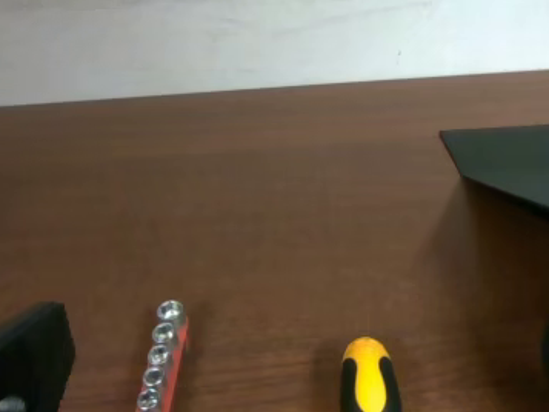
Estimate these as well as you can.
1. the move, not forward, that aims the claw at the handle in mm? No need to be exact. Number only. Use signs: + is right and up.
(+28, -131)
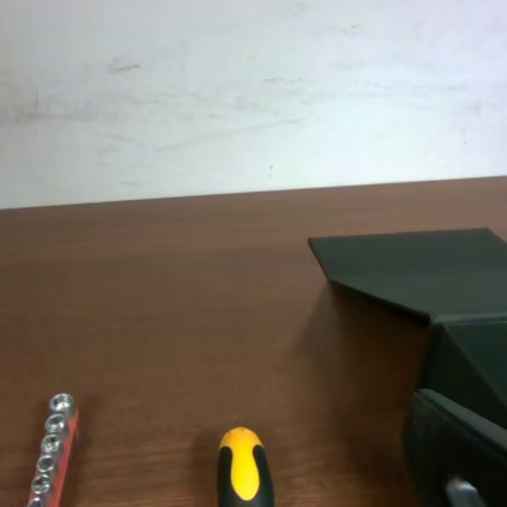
2. the move, not forward, that aims the claw at the handle in mm? No need to be exact. Number only. Use signs: + is right and up.
(+28, -130)
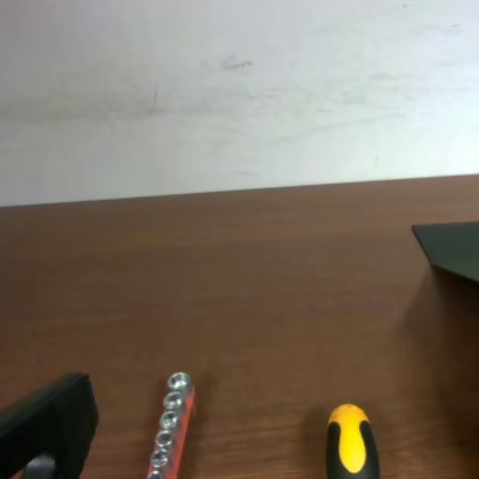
3. the move, not forward, that aims the claw at the handle in mm? No need to be exact. Number only. Count right and up as positive.
(+27, -130)
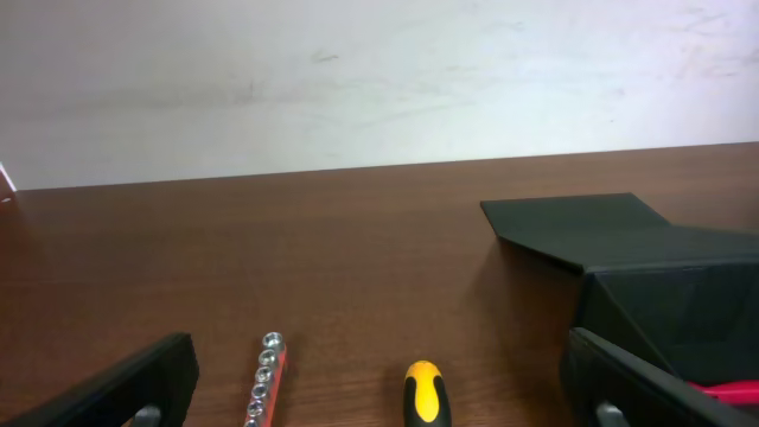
4. the move, not forward, that aims the claw at the handle at (x=425, y=397) in mm? No need to be exact. Number only. Positive means right and up.
(+28, -131)
